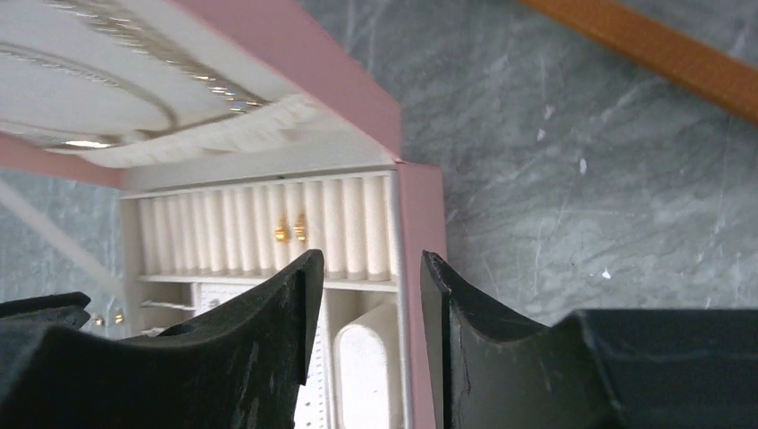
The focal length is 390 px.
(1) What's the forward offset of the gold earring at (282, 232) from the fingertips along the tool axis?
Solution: About 6 cm.
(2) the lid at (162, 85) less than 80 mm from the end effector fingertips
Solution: No.
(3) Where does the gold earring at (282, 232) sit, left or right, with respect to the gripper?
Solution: Left.
